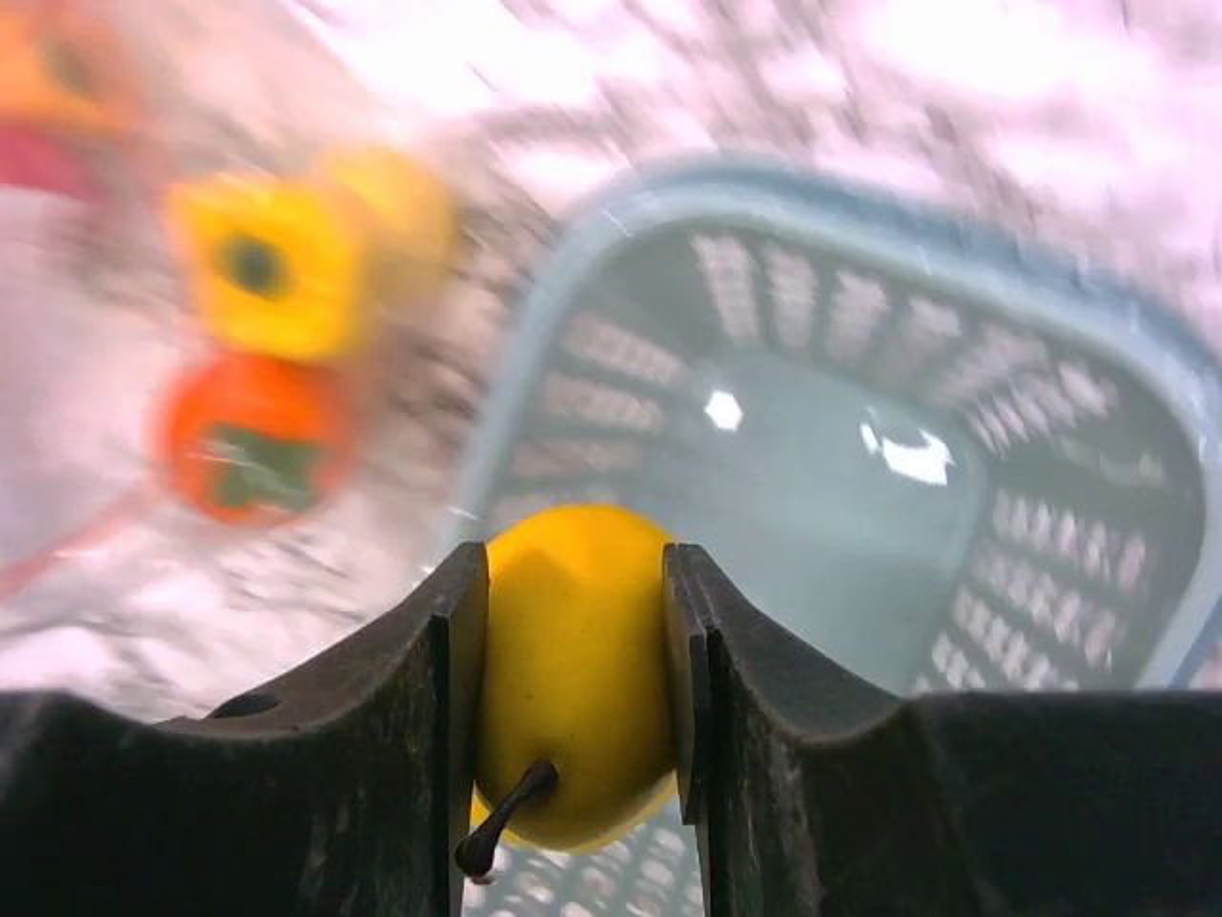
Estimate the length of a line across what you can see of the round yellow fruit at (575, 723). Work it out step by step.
Real span ≈ 6.4 cm
Opposite edges: (575, 507), (575, 851)
Apparent span = 851 - 507 = 344 px
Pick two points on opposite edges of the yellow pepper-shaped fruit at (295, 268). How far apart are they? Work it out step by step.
Real span ≈ 6.2 cm
Opposite edges: (194, 273), (366, 265)
Apparent span = √((366 - 194)² + (273 - 265)²) = 172 px
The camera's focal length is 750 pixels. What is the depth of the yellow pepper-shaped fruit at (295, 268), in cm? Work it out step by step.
Depth = focal length · real span / apparent span = 750 · 6.2 / 172 = 27.0 cm
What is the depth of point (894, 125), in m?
0.350
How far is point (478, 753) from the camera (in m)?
0.122
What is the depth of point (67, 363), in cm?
48.5
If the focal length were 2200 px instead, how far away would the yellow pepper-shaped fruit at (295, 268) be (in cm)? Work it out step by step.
Depth = focal length · real span / apparent span = 2200 · 6.2 / 172 = 79.3 cm
